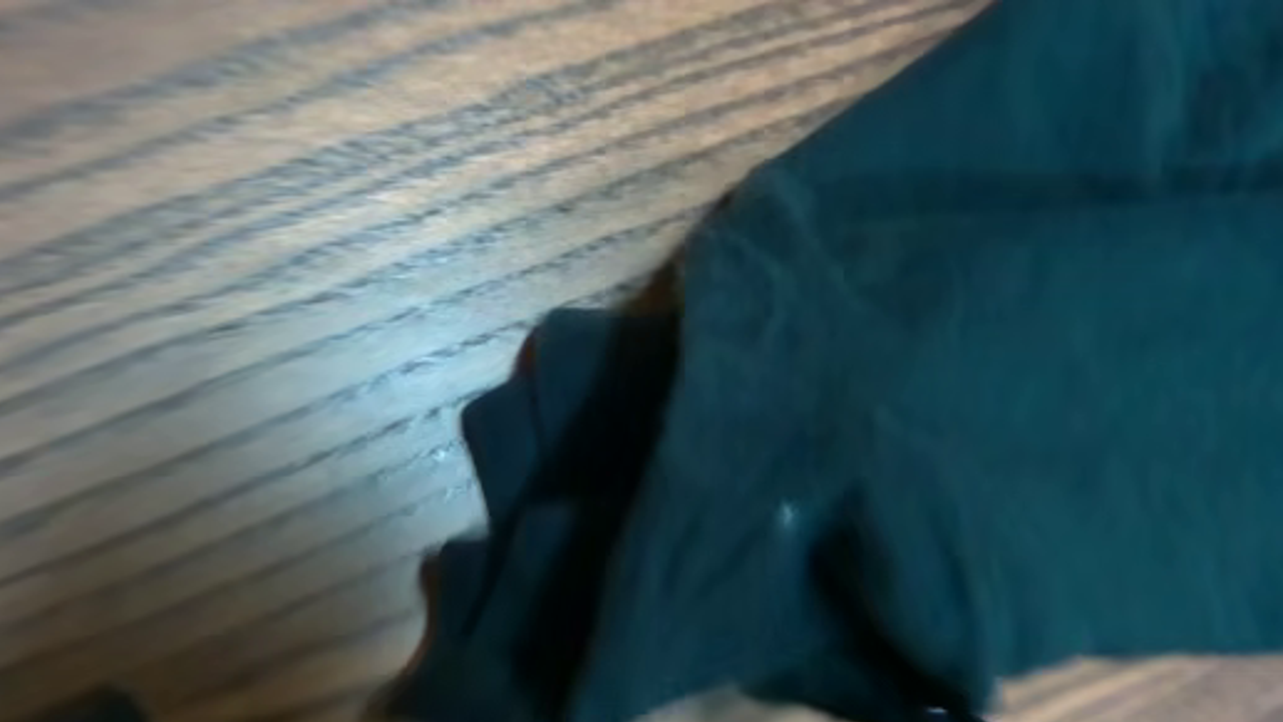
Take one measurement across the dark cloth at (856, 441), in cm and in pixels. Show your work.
True size: about 10.9 cm
Edges: (856, 107), (856, 718)
Apparent size = 718 - 107 = 611 px
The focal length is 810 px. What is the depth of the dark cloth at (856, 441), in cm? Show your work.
Distance from the camera = focal length * true size / apparent size = 810 * 10.9 / 611 = 14.5 cm
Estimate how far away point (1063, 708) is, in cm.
14.6
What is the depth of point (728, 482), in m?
0.126
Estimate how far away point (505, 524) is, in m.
0.123
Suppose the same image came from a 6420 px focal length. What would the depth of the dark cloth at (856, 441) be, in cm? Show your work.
Distance from the camera = focal length * true size / apparent size = 6420 * 10.9 / 611 = 114.5 cm
